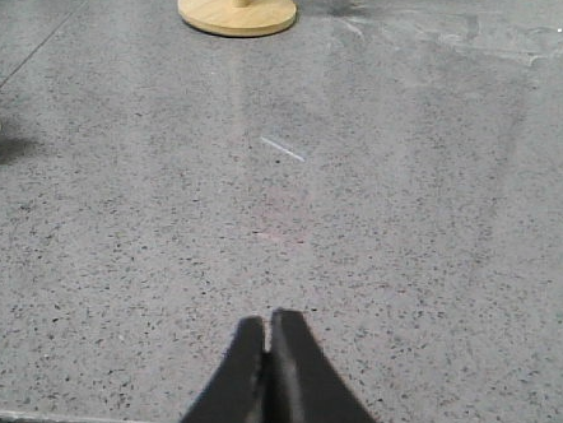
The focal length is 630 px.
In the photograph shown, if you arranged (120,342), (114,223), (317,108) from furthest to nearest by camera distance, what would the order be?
(317,108) → (114,223) → (120,342)

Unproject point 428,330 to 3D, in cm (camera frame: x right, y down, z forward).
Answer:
(7.4, 6.0, 31.9)

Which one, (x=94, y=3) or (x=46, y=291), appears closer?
(x=46, y=291)

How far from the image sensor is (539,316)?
1.084 feet

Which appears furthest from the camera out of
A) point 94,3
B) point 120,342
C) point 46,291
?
point 94,3

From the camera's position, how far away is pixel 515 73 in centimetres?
58.1

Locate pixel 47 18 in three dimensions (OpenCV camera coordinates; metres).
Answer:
(-0.245, -0.202, 0.649)

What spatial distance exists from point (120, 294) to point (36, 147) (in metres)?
0.170

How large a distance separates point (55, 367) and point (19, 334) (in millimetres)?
30

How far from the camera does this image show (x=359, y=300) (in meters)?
0.334

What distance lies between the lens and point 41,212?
383mm

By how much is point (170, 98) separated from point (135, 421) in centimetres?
30.4

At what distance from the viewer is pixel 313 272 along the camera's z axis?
35.0 centimetres

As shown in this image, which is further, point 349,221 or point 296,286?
point 349,221

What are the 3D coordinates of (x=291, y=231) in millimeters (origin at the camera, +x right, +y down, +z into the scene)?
(6, 12, 378)

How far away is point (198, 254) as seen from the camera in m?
0.358

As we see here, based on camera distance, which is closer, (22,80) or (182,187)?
(182,187)

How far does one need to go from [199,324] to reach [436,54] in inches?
16.23

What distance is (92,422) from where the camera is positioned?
0.270m

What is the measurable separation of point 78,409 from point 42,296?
0.076 meters

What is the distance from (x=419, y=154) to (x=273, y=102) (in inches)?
5.18

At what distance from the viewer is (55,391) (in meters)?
0.280

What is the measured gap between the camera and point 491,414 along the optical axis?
28.1cm
